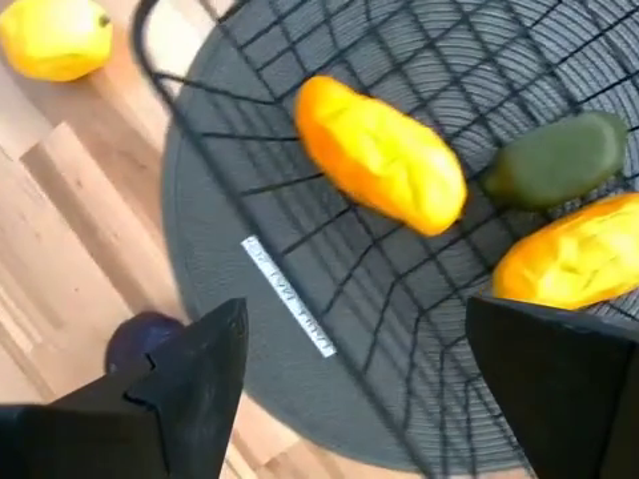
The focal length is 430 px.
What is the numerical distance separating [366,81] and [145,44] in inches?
5.96

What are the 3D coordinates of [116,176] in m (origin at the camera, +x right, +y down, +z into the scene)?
(-0.141, -0.044, 0.300)

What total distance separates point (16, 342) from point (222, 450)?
1.015ft

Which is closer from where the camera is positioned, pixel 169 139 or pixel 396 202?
pixel 396 202

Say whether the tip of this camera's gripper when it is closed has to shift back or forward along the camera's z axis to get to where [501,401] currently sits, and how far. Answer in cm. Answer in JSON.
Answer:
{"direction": "back", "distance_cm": 1.8}

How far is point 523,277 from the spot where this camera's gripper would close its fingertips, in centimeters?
15.7

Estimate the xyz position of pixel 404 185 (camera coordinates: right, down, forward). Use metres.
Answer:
(0.046, -0.029, 0.237)

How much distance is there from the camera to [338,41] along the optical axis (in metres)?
0.279

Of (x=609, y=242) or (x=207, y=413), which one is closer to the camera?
(x=207, y=413)

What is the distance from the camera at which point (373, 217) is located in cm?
28.8

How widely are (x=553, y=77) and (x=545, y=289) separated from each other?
0.139m

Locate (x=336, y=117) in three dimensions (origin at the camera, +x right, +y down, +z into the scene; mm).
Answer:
(9, -66, 236)

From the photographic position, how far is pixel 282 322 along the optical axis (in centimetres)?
30.0

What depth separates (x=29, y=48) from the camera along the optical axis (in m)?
0.255

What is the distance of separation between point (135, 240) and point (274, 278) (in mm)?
102

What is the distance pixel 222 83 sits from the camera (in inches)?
11.34

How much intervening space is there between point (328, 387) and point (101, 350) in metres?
0.165

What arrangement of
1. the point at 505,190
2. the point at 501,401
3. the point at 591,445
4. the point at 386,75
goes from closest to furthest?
the point at 591,445 → the point at 501,401 → the point at 505,190 → the point at 386,75

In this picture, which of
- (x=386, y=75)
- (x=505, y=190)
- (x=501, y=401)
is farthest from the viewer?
(x=386, y=75)

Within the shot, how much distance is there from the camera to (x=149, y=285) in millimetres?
305

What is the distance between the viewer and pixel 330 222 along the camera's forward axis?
0.291 meters

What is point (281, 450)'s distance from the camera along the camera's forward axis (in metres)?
0.308

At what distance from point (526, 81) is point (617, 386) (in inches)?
10.24

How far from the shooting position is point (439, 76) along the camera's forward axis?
0.910 feet

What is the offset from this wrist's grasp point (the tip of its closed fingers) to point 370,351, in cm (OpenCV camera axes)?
(2.4, 5.8, 18.8)

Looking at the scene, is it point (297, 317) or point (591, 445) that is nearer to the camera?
point (591, 445)

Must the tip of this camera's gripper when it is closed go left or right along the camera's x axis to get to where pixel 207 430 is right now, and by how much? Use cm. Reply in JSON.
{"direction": "left", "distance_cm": 3.1}
